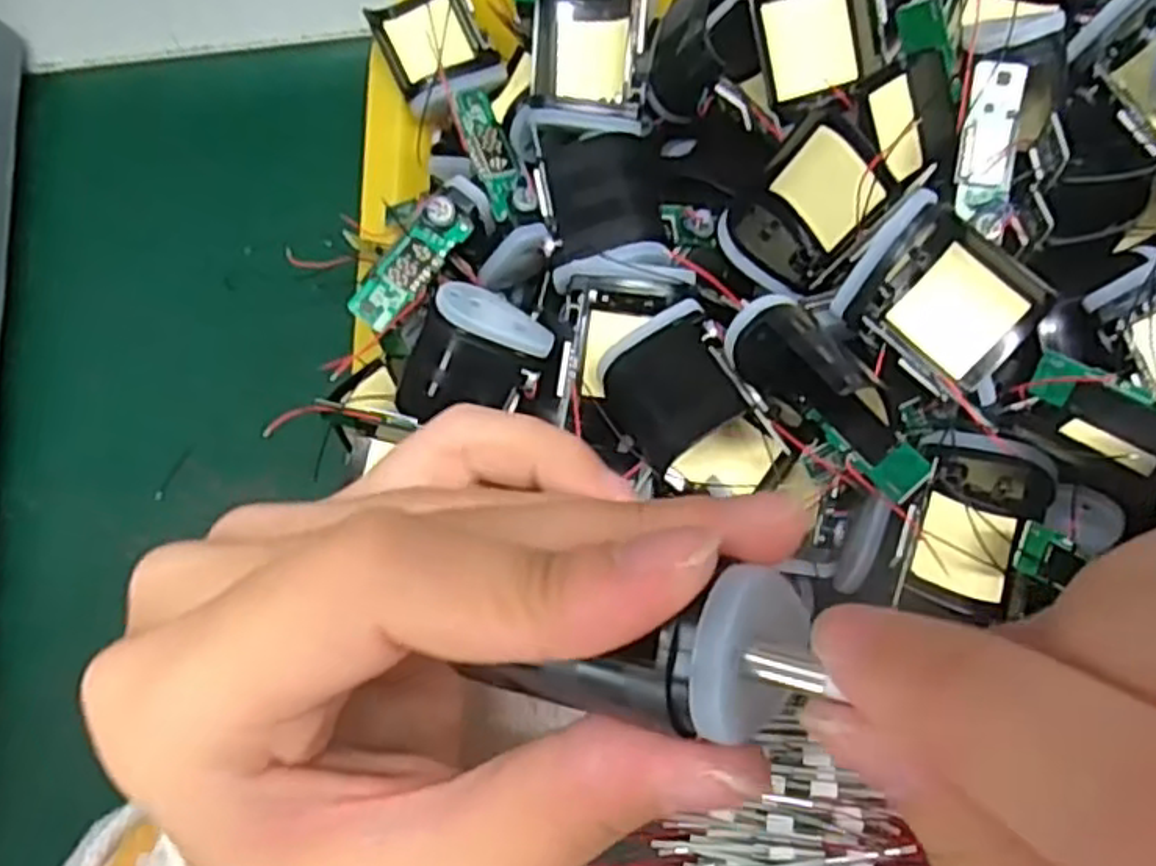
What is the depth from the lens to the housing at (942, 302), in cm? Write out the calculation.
Opposite edges: (867, 244), (1009, 358)
Actual size parallel to the image plane ≈ 4.6 cm
Apparent size = sqrt((1009 - 867)^2 + (358 - 244)^2) = 182 px
Focal length ≈ 880 px
Depth = focal length * actual size / apparent size = 880 * 4.6 / 182 = 22.2 cm
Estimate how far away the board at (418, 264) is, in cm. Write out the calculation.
Opposite edges: (456, 205), (361, 324)
Actual size parallel to the image plane ≈ 4.4 cm
Apparent size = sqrt((456 - 361)^2 + (324 - 205)^2) = 152 px
Depth = focal length * actual size / apparent size = 880 * 4.4 / 152 = 25.5 cm
